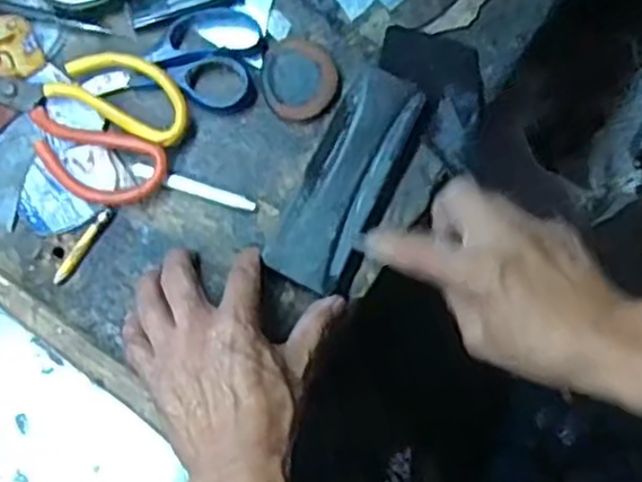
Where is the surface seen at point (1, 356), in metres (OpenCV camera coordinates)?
(-0.197, 0.071, 0.452)

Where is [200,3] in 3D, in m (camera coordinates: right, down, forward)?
(-0.084, -0.163, 0.521)

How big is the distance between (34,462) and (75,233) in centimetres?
14.9

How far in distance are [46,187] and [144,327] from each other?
5.26 inches

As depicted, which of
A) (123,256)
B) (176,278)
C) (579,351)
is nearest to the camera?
(579,351)

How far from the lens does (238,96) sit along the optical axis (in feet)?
1.680

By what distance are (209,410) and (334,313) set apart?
10.6cm

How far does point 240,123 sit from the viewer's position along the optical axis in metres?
0.511

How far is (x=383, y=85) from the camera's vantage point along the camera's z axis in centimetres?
50.1

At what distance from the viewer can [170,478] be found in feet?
1.428

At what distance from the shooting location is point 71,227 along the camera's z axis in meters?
0.496

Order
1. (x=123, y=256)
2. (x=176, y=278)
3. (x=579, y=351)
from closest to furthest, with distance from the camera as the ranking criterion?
1. (x=579, y=351)
2. (x=176, y=278)
3. (x=123, y=256)

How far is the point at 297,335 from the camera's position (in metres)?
0.450

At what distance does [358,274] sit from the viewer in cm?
48.4

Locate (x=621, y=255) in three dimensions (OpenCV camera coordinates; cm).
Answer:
(56.8, 2.9, 145.1)

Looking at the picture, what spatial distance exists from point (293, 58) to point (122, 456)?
0.278 m

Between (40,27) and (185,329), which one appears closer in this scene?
(185,329)

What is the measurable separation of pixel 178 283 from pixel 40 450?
13.2cm

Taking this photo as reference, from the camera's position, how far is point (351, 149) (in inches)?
19.47

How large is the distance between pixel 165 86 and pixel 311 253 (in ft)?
0.491

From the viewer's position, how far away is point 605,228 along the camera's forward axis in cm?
146.8

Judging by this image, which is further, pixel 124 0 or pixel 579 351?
pixel 124 0

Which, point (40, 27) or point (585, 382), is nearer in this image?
point (585, 382)
